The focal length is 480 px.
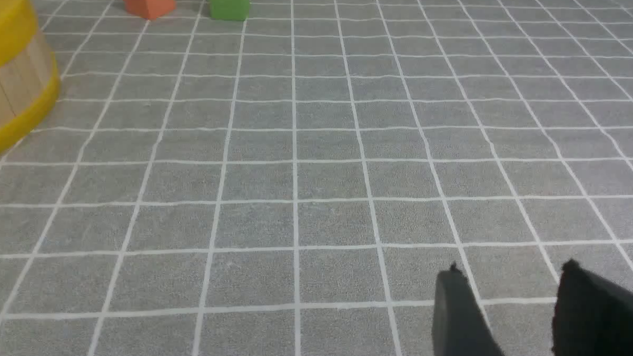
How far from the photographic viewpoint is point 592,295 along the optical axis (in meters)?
0.102

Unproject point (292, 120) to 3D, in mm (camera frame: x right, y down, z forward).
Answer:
(-19, -46, 380)

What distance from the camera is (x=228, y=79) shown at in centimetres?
42.3

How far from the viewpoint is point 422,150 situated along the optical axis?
13.99 inches

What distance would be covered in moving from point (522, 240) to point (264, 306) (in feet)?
0.528

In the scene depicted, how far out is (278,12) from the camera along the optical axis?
52.4 cm

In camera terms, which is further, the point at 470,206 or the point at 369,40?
the point at 369,40

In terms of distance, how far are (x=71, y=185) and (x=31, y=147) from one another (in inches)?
2.26

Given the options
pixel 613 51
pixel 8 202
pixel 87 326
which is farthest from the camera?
pixel 613 51

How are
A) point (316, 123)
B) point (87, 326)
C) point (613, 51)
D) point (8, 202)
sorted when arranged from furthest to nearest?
point (613, 51)
point (316, 123)
point (8, 202)
point (87, 326)

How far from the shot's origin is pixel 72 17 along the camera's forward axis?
0.507 meters

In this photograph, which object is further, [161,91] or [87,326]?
[161,91]

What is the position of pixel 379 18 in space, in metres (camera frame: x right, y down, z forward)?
(0.068, -0.173, 0.520)

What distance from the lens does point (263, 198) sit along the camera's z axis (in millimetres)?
316

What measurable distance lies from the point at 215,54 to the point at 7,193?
21.8cm

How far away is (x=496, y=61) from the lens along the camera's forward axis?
45.6 centimetres

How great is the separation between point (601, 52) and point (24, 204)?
1.689 ft

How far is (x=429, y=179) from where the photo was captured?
1.090 ft

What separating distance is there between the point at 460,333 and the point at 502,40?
0.465 meters

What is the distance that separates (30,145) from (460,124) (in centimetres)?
32.4

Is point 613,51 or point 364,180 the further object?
point 613,51

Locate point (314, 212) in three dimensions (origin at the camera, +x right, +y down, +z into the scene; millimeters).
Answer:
(-1, 22, 307)

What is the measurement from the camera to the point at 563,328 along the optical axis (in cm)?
11.5
